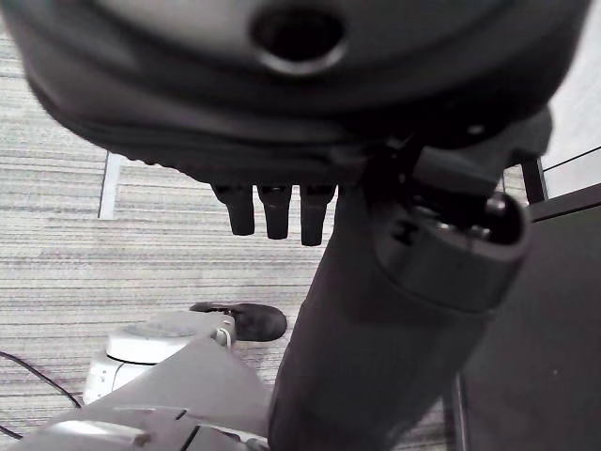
nearest pick (the spot at pixel (58, 255), the spot at pixel (339, 334)): The spot at pixel (339, 334)
depth of the spot at pixel (40, 310): 50 centimeters
d(the spot at pixel (40, 310), the spot at pixel (339, 334)): 65 centimeters
range the spot at pixel (58, 255) to the spot at pixel (199, 197): 27 centimeters
